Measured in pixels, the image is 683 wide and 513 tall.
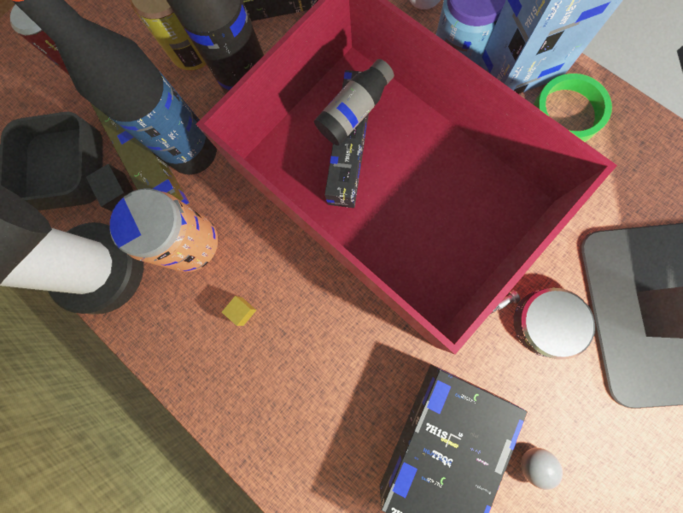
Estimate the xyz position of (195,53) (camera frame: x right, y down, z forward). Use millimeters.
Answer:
(-213, -295, 558)

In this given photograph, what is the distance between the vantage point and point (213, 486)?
23.25 inches

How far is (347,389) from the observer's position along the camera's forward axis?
49.5cm

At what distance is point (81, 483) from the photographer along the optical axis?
428 millimetres

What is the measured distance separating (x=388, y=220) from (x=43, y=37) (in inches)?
19.30

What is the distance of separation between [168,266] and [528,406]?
480 mm

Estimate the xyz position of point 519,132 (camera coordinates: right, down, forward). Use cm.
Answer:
(21.2, -14.7, 45.8)

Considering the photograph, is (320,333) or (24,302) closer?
(320,333)

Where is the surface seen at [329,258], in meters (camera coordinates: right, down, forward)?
(-0.016, 0.003, 0.527)

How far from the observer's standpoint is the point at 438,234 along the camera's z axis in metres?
0.519

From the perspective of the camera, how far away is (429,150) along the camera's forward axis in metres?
0.540

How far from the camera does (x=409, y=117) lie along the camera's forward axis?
1.806 ft

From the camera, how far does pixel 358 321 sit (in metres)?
0.509

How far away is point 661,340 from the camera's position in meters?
0.469

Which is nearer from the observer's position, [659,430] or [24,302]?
[659,430]

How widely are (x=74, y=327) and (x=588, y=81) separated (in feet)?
2.918

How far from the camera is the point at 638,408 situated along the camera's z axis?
46.0 cm

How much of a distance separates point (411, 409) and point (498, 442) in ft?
0.358

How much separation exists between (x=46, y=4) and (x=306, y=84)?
12.29 inches

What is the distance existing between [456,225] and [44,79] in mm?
675
